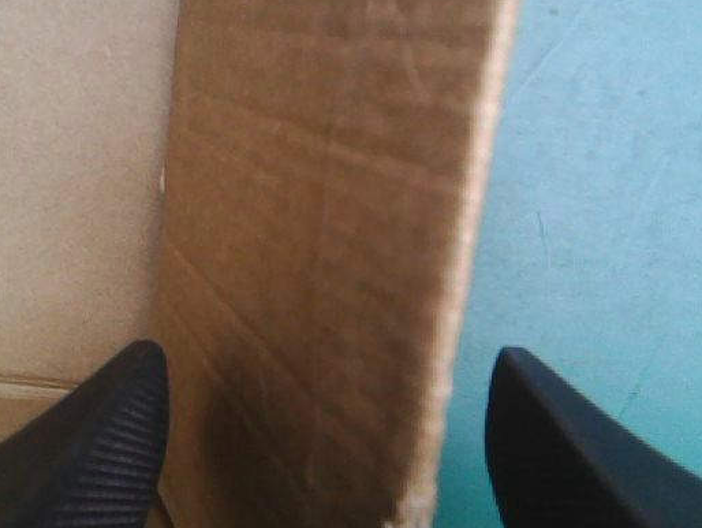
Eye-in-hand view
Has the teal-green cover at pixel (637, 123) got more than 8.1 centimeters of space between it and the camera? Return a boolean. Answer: True
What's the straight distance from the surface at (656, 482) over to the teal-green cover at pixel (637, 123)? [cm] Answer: The segment joining the surface at (656, 482) and the teal-green cover at pixel (637, 123) has a length of 11.4 centimeters.
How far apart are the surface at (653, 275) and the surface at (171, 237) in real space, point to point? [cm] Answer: Between the surface at (653, 275) and the surface at (171, 237), the distance is 12.4 centimeters.
